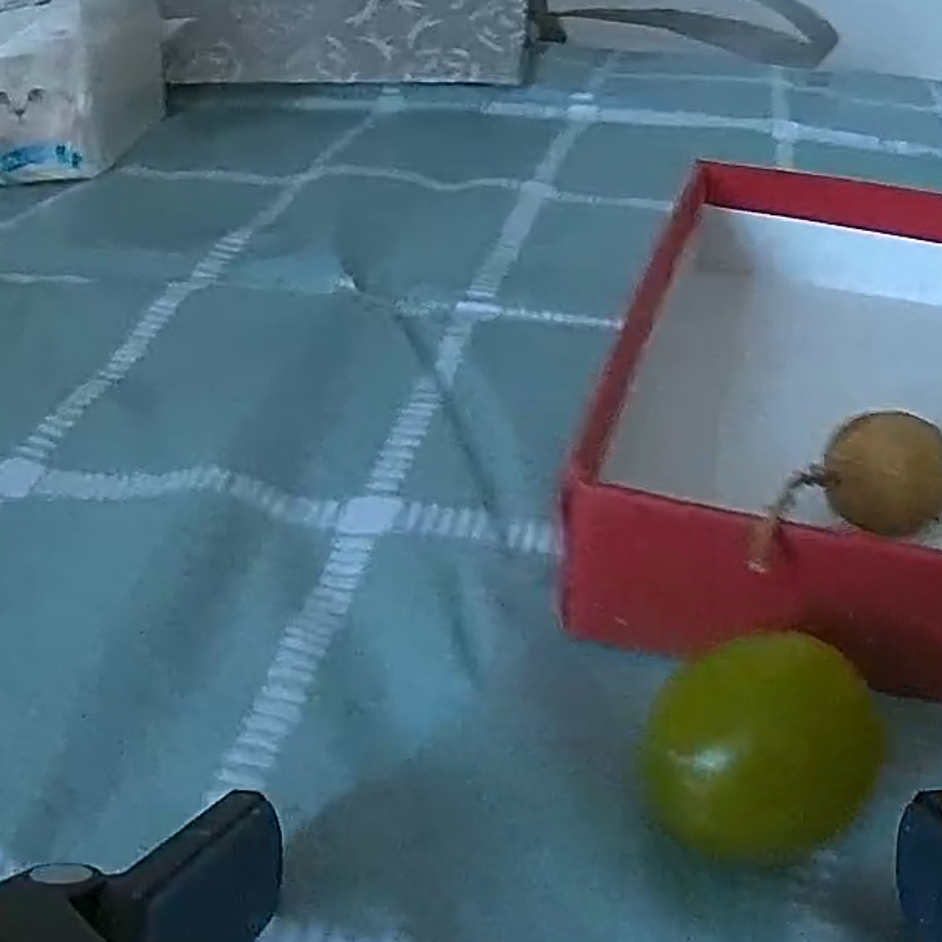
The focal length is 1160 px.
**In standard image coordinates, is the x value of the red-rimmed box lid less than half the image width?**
no

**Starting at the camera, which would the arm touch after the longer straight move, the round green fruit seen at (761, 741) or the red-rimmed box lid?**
the red-rimmed box lid

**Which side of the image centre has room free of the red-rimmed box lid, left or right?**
left

